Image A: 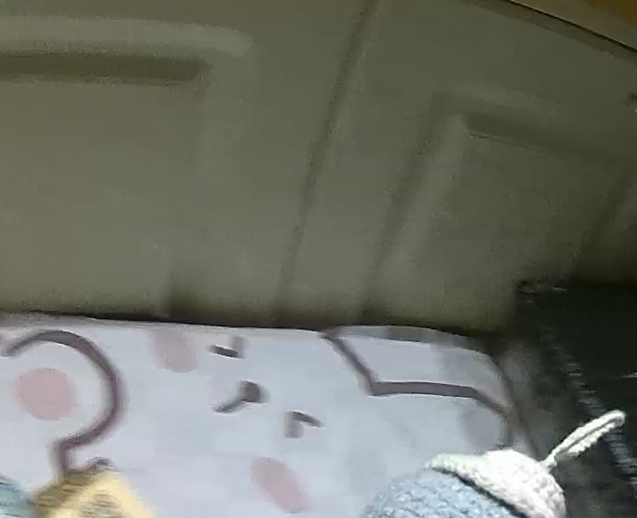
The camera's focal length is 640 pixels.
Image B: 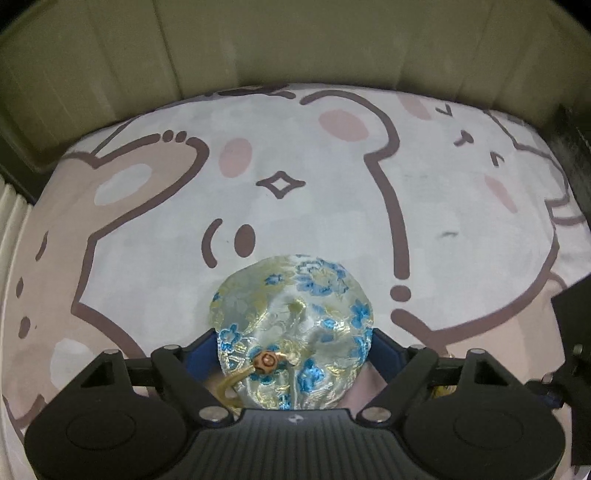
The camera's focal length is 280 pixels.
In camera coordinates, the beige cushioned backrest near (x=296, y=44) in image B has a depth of 23 cm.
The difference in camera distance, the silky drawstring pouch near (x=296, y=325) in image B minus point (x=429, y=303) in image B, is -6 cm.
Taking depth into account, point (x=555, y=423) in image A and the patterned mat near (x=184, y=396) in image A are 27 cm apart.
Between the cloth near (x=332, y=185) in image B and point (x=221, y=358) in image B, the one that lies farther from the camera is the cloth near (x=332, y=185) in image B.
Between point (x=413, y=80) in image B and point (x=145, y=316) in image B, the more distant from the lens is point (x=413, y=80) in image B.
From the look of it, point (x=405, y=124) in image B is 25 cm from the camera.
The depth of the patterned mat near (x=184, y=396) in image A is 44 cm.
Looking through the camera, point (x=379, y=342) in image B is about 12 cm away.
